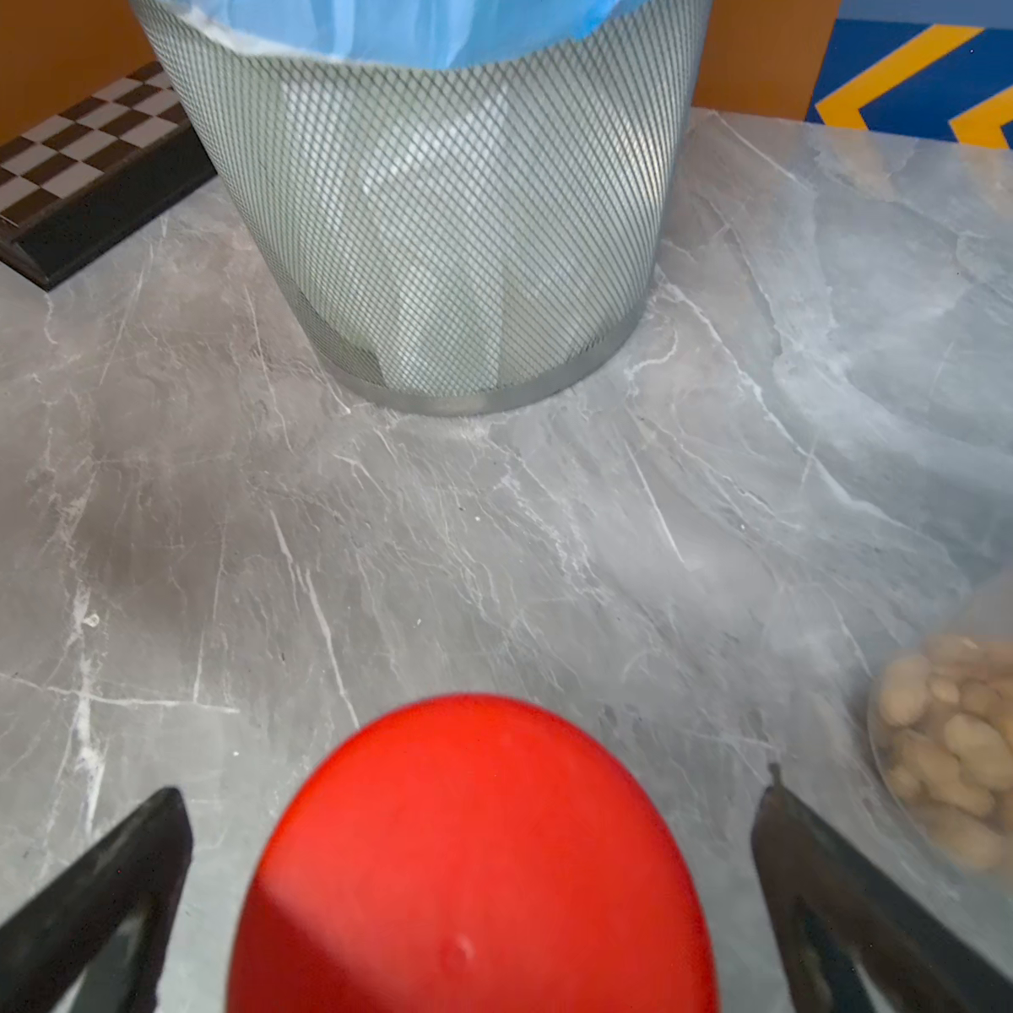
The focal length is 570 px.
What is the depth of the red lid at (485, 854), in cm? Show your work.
Physical size ≈ 6.1 cm
Endpoints: (263, 854), (679, 854)
Size in the image = 679 − 263 = 416 px
Depth = focal length × physical size / size in the image = 570 × 6.1 / 416 = 8.4 cm
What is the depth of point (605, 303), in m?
0.278
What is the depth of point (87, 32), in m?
0.548
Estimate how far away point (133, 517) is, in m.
0.293
